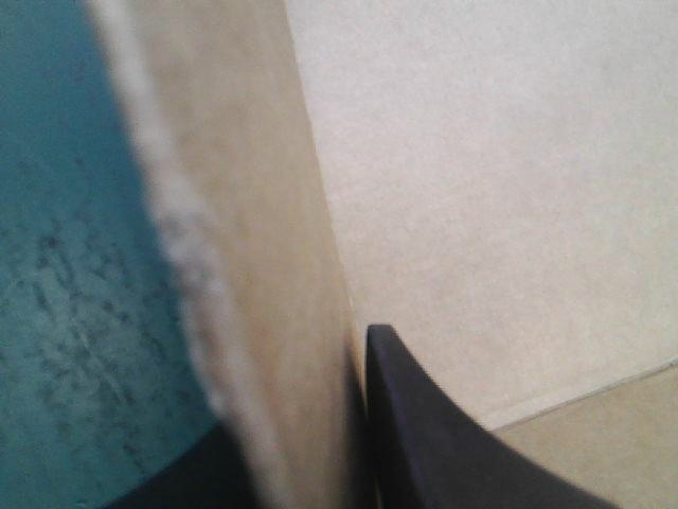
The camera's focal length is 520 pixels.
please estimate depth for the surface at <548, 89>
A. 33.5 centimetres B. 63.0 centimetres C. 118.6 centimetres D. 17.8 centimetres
D
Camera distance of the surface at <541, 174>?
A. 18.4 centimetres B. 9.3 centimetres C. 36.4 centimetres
A
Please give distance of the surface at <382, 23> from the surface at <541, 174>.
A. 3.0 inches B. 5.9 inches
A
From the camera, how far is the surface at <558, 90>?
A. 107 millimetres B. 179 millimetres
B
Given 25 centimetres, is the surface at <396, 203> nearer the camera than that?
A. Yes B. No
A
